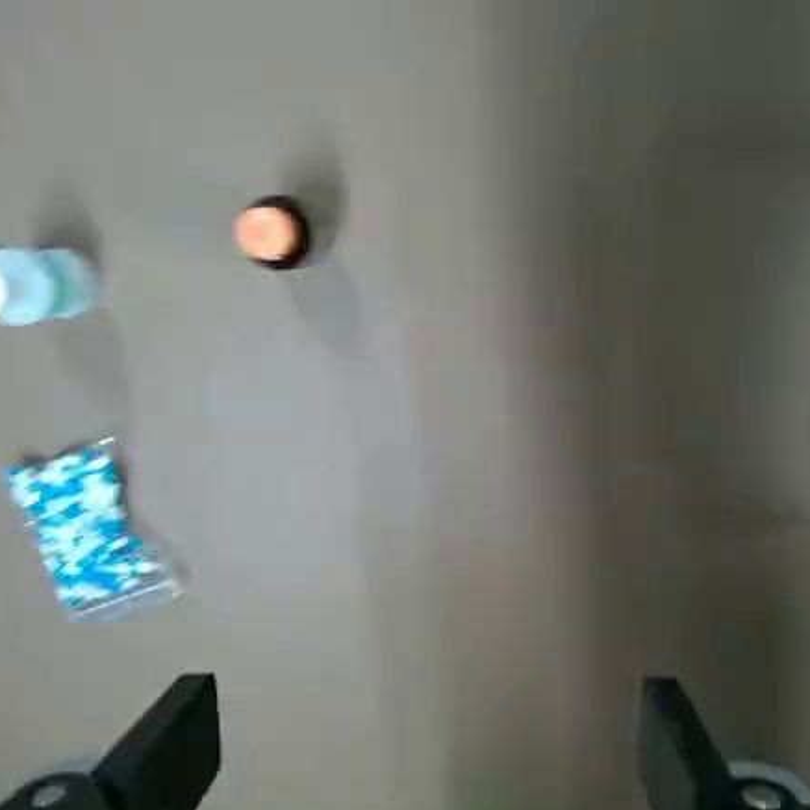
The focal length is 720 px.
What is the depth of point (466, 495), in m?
0.561
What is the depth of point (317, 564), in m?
0.573
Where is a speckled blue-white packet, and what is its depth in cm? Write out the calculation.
Location: (108, 573)
Edges: (56, 457), (125, 608)
Span in the image = √((125 - 56)² + (608 - 457)²) = 166 px
Actual span ≈ 13.3 cm
Depth = focal length × actual span / span in the image = 720 × 13.3 / 166 = 57.7 cm
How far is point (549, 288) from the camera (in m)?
0.519
